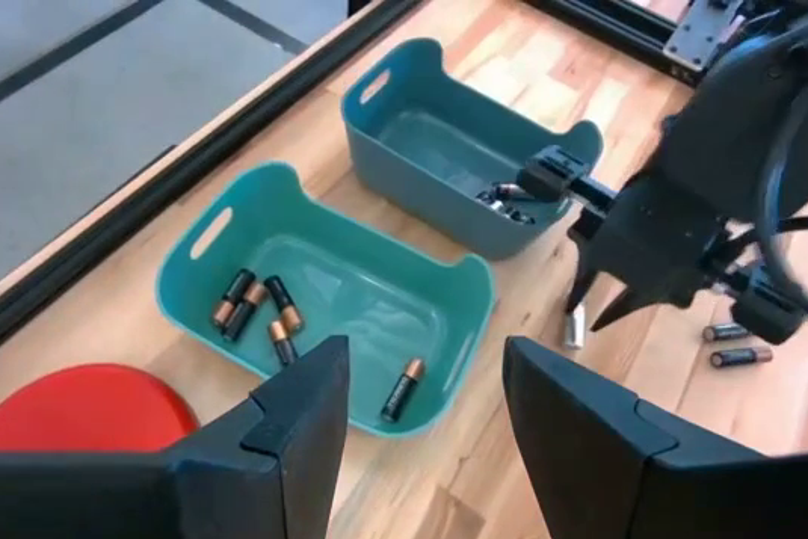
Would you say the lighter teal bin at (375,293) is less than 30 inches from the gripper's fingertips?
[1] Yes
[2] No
[1] Yes

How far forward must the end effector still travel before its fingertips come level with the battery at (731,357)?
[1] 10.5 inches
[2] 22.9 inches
[1] 10.5 inches

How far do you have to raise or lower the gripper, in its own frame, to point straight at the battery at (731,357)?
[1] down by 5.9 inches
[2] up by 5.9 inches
[1] down by 5.9 inches

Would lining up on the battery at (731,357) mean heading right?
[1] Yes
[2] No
[1] Yes

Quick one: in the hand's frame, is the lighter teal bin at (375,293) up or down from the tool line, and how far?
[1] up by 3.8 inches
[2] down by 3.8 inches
[2] down by 3.8 inches

